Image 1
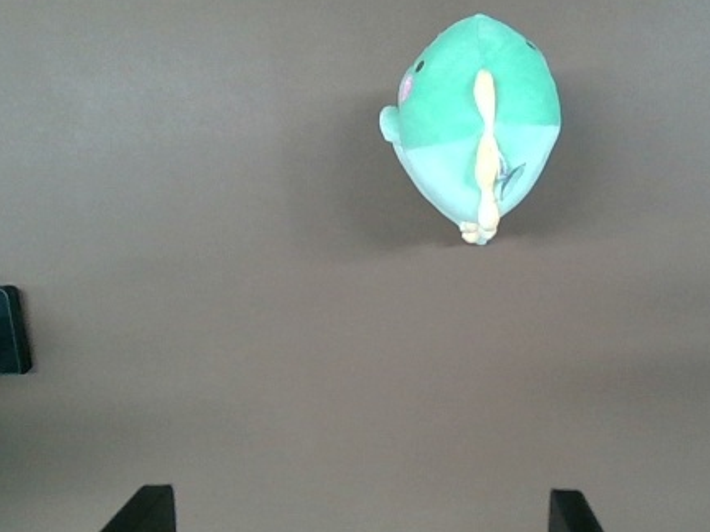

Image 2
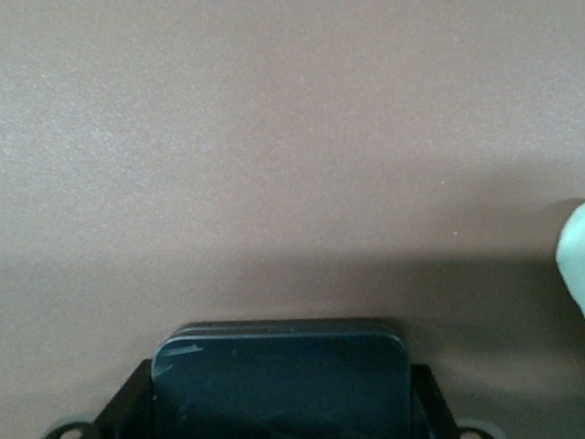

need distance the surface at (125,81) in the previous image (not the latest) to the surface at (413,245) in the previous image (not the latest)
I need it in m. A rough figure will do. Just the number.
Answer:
0.29
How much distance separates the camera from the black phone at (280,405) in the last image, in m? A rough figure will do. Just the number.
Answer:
0.14
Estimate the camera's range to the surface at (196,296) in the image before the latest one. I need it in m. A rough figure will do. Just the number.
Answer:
0.60
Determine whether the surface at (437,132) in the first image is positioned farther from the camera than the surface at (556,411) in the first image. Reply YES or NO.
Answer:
NO
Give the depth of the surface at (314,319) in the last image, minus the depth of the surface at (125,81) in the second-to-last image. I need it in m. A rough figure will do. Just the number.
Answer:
-0.43
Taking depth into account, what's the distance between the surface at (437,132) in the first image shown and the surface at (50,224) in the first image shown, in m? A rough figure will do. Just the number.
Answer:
0.40
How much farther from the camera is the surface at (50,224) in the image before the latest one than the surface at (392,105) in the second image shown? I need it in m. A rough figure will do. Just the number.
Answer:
0.46
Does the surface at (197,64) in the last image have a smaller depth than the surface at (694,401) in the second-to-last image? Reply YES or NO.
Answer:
YES
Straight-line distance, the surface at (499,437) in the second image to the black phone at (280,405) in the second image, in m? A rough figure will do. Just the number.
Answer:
0.07
